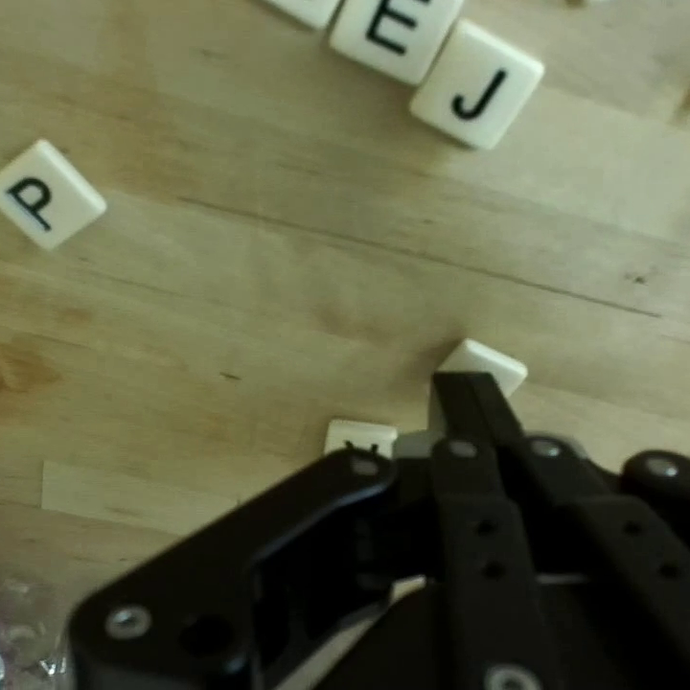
Q1. How wide is the tile at pixel (x=486, y=75), so I know how far to open the claw in inches?
A1. 0.7 inches

